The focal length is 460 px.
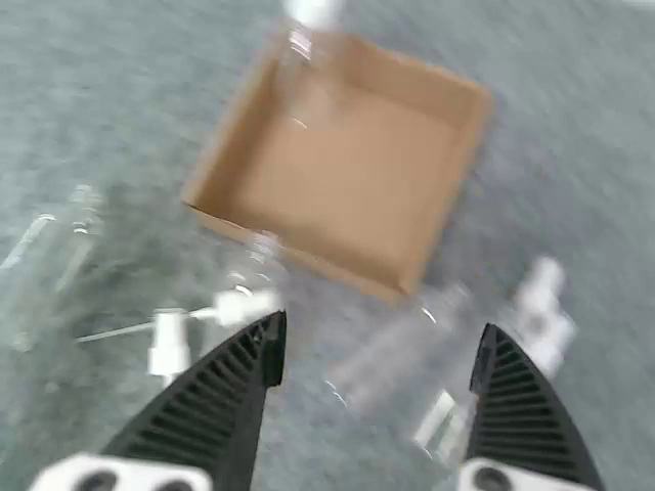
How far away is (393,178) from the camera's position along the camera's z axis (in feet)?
1.20

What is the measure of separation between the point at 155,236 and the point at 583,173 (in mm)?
333

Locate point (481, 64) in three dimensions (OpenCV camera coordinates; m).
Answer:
(0.127, -0.158, 0.405)

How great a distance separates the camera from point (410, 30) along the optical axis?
0.41 m

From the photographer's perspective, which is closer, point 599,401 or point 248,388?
point 248,388

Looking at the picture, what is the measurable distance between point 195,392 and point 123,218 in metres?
0.28

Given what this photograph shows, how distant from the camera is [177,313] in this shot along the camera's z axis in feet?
1.06

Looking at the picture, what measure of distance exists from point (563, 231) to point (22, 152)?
41.5cm

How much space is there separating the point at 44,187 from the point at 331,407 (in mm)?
264

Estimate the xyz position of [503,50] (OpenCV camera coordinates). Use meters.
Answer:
(0.148, -0.173, 0.410)

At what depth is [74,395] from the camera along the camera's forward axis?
1.014 feet

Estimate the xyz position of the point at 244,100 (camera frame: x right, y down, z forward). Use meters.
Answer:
(-0.066, -0.105, 0.333)

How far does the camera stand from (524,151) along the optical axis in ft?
1.23

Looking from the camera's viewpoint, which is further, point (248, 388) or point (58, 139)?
point (58, 139)

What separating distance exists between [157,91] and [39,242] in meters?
0.15

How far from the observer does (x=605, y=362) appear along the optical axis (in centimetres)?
32.3

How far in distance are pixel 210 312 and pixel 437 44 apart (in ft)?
0.98

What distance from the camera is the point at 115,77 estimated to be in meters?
0.38

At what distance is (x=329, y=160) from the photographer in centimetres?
37.0

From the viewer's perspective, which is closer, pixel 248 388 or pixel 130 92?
pixel 248 388

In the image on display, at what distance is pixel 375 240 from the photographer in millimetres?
349
